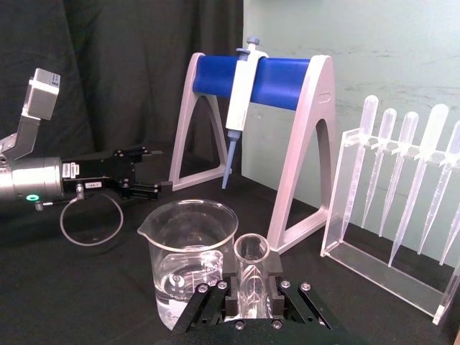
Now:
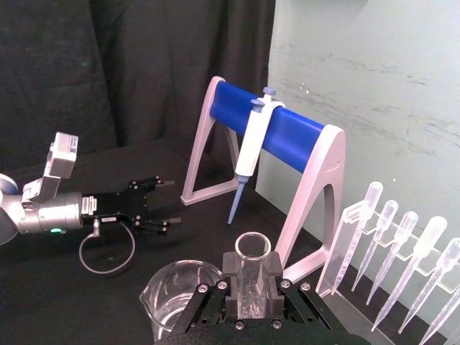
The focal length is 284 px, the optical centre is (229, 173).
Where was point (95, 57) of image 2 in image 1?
[70, 55]
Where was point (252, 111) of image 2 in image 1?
[238, 61]
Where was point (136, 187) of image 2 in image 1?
[121, 155]
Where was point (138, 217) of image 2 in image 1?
[126, 180]
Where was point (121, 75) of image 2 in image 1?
[97, 76]
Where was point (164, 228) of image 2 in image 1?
[155, 190]
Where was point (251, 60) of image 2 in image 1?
hidden
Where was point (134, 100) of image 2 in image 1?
[111, 102]
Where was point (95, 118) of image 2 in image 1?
[71, 120]
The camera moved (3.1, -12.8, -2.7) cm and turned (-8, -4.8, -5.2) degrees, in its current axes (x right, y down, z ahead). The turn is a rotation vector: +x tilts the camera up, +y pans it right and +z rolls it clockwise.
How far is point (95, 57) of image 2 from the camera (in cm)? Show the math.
Same point in image 1: (70, 55)
Lens distortion: small
Corrected for the turn = (70, 55) rotated by (8, 4.8, 5.2) degrees = (103, -2)
Shift in y = -2 - 57 = -59 px
Pixels from centre = -2 - 173 = -175 px
Depth = (focal length * move down - pixels from centre * move ahead) / shift = (284 * (-12.8) - (-175) * (-2.7)) / (-59) = (-3635.2 - 472.5) / (-59) = -4107.7 / (-59) = 69.6 cm
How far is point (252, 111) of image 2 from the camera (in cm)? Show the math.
Same point in image 1: (238, 61)
Lens distortion: small
Corrected for the turn = (238, 61) rotated by (8, 4.8, 5.2) degrees = (276, 14)
Shift in y = 14 - 111 = -97 px
Pixels from centre = 14 - 173 = -159 px
Depth = (focal length * move down - pixels from centre * move ahead) / shift = (284 * (-12.8) - (-159) * (-2.7)) / (-97) = (-3635.2 - 429.3) / (-97) = -4064.5 / (-97) = 41.9 cm
